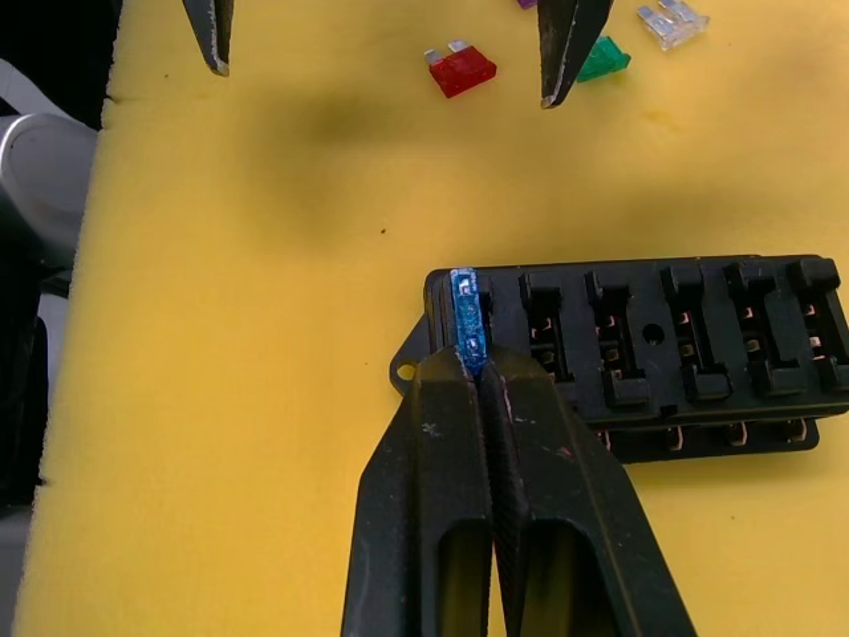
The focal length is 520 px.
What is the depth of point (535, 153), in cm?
16.2
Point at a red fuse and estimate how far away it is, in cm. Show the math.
Location: (458, 72)
Endpoints: (433, 76), (480, 54)
Apparent size = √((480 − 433)² + (76 − 54)²) = 52 px
True size ≈ 1.7 cm
Depth = focal length × true size ÷ apparent size = 520 × 1.7 ÷ 52 = 17.0 cm
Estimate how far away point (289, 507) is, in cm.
12.3
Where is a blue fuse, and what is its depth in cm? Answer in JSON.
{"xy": [464, 278], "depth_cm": 10.8}
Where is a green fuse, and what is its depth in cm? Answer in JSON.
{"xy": [605, 59], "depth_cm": 16.7}
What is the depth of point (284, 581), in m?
0.12
